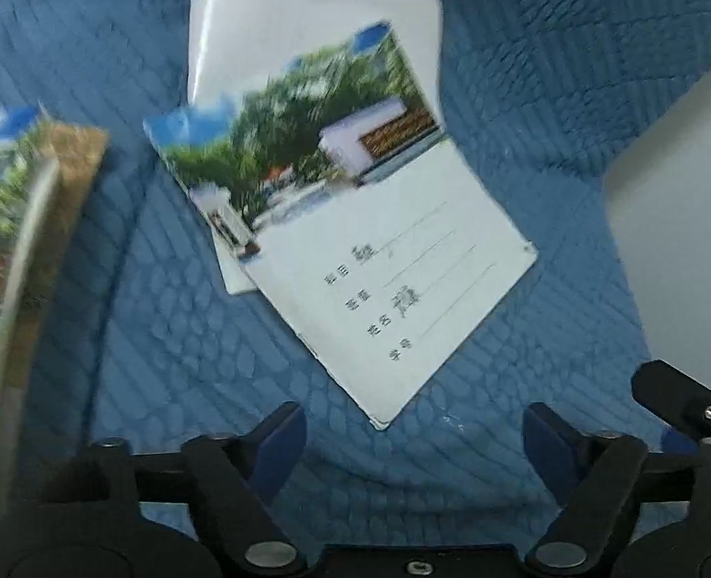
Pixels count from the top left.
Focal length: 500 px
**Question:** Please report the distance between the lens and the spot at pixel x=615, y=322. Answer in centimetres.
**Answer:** 33.5 centimetres.

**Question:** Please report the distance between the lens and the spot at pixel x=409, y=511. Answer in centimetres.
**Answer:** 21.0 centimetres.

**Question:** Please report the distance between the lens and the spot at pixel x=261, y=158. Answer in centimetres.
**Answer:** 26.0 centimetres.

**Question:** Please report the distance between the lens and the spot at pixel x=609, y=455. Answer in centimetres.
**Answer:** 8.4 centimetres.

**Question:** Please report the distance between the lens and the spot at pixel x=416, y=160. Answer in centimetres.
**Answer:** 30.1 centimetres.

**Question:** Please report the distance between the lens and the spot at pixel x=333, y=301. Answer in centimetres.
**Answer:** 23.8 centimetres.

